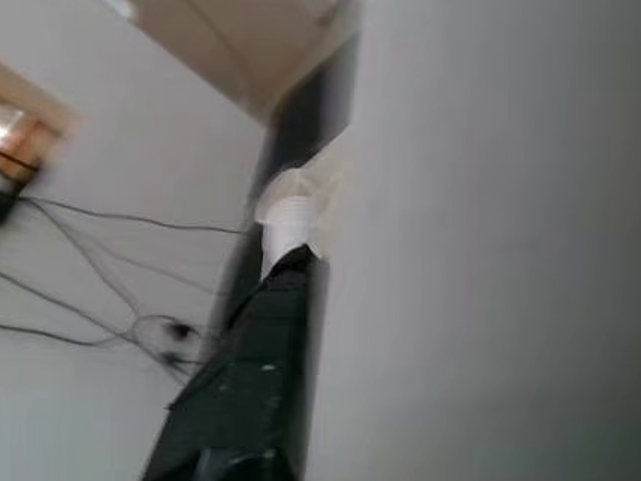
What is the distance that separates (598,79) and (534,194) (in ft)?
0.033

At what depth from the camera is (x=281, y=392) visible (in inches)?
2.65

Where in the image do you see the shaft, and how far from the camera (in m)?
(587, 223), 0.046 m

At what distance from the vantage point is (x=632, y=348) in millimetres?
49

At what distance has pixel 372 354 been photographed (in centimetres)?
5.9

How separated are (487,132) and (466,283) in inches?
0.51

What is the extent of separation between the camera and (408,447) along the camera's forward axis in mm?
59

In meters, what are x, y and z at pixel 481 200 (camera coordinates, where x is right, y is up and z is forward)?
(0.013, 0.003, 0.048)

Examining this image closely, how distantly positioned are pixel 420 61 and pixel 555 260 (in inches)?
0.78

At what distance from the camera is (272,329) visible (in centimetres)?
7.8

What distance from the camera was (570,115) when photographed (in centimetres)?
4.4

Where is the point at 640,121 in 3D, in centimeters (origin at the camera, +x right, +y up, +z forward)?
(2.4, 0.9, 4.3)

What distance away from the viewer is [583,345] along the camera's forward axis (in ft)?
0.164

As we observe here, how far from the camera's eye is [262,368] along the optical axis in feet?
0.231
